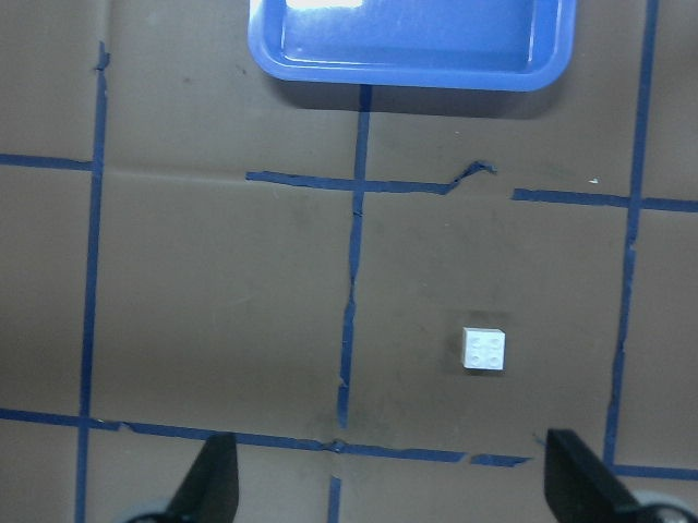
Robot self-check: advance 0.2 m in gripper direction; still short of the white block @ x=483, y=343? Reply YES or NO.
YES
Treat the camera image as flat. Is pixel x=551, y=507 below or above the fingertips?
below
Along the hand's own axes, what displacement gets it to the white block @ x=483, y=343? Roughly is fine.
right by 0.10 m, down by 0.04 m, forward by 0.27 m
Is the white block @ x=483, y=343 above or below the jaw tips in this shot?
above
